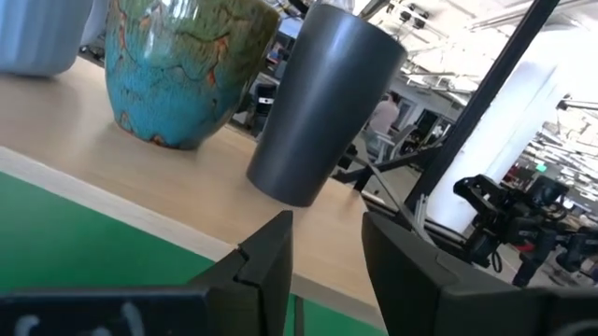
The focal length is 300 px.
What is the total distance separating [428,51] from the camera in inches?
166.91

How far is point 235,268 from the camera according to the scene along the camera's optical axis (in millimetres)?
65

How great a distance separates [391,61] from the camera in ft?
0.657

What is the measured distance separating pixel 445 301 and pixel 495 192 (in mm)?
821

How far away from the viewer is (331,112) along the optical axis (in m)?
0.207

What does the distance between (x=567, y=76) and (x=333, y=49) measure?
4.265m

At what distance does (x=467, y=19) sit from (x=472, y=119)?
4197 mm

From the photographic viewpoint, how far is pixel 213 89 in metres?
0.213

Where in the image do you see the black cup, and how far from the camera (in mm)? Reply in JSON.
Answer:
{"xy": [322, 104], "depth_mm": 205}

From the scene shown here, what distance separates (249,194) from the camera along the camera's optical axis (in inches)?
8.89

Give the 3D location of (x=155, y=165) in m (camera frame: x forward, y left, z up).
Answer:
(0.198, 0.096, 0.004)

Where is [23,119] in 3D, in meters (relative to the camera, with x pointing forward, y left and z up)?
(0.173, 0.161, 0.030)

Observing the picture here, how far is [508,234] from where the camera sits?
701 mm

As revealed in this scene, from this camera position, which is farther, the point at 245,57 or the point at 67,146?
the point at 245,57

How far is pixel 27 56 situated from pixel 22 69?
0.011 metres

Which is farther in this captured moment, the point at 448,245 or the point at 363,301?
the point at 448,245

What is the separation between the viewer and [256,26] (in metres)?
0.204

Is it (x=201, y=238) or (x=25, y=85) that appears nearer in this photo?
(x=201, y=238)
